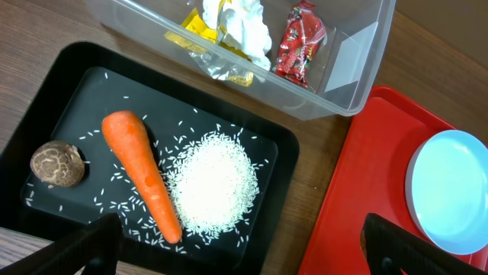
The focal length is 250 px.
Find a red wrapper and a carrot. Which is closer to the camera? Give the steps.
Red wrapper: pixel (303, 35), depth: about 31.9 cm
Carrot: pixel (123, 126), depth: about 24.4 cm
Compare the depths: 24.4 < 31.9
Closer: carrot
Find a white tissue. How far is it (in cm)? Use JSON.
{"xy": [248, 37], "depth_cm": 28.7}
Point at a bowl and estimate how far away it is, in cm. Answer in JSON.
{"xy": [446, 183], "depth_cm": 38.6}
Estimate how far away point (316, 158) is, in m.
0.34
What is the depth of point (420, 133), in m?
0.39
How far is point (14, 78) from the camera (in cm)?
25.8
